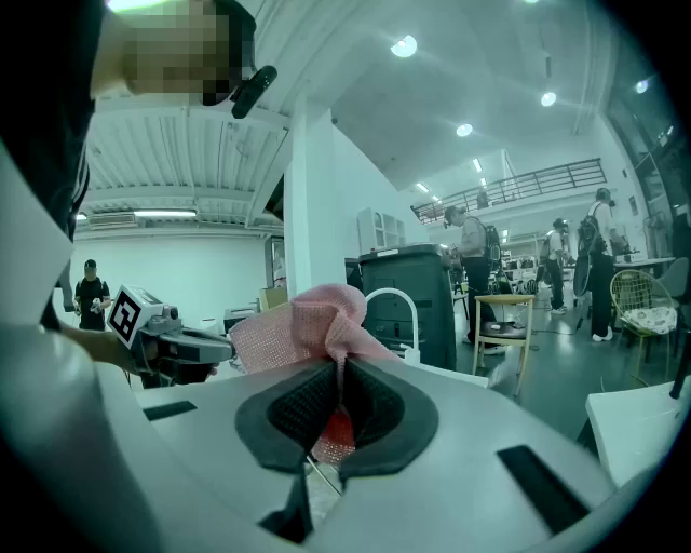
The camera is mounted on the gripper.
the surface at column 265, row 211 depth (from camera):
121.7in.
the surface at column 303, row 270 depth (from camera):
36.6in.
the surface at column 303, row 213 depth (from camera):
35.9in.
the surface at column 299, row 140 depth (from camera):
38.6in.
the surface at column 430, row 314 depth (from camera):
33.1in.
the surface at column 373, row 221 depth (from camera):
93.1in.
